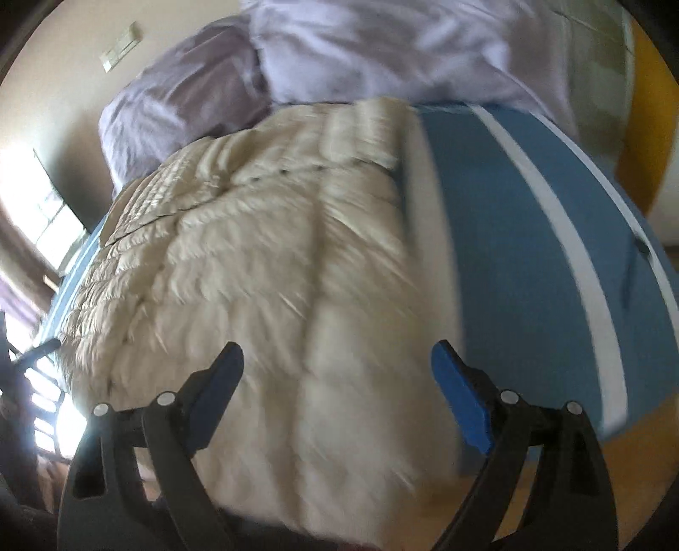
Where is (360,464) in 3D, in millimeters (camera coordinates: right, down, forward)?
(11, 87, 97)

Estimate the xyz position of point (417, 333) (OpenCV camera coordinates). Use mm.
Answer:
(44, 31, 137)

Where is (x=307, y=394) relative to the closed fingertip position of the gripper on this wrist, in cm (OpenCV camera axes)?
(-1.8, 2.7, 0.1)

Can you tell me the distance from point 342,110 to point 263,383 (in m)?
0.369

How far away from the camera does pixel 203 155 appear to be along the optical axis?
0.310m

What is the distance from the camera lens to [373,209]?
0.196 m

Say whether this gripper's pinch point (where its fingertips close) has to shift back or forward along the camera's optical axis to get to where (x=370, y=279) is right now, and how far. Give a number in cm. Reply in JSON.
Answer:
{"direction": "forward", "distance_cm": 3.4}

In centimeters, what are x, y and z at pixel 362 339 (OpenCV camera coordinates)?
(1.3, 3.4, 13.8)

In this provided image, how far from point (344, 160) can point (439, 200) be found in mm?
100

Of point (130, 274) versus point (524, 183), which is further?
point (130, 274)

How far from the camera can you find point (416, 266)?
172 millimetres

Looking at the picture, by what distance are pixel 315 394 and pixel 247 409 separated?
1.67 inches

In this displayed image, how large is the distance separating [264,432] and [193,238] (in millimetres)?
202

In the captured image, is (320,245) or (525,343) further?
(320,245)

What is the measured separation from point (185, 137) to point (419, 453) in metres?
0.660

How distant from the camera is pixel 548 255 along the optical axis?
16.0 cm

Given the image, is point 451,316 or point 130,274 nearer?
point 451,316

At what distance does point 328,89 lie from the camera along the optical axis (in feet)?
1.246

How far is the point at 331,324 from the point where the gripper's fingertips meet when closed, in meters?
0.025

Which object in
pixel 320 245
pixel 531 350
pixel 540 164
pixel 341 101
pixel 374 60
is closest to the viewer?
pixel 531 350

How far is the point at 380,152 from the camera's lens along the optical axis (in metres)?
0.232

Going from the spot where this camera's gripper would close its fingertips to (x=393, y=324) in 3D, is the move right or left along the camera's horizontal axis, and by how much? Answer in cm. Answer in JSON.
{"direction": "right", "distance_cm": 3.0}

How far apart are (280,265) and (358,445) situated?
0.422 ft

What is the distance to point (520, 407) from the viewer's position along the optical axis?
0.062m

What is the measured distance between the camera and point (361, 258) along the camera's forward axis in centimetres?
17.5

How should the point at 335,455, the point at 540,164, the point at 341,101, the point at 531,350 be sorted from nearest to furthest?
1. the point at 335,455
2. the point at 531,350
3. the point at 540,164
4. the point at 341,101

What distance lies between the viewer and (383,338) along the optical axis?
135 mm
